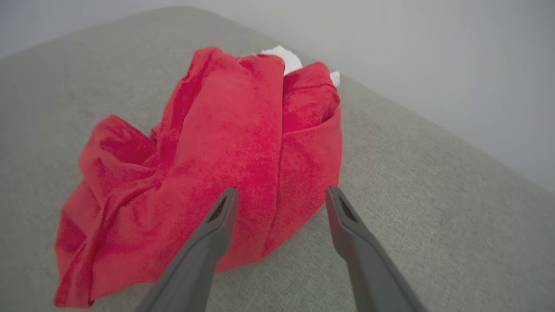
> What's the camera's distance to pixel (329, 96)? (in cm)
16.8
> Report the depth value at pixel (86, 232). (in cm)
13.7
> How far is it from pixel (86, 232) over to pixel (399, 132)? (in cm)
32.5
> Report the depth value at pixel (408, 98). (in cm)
44.3
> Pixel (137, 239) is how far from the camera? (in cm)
11.7
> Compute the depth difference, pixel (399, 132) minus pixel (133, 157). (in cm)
10.2
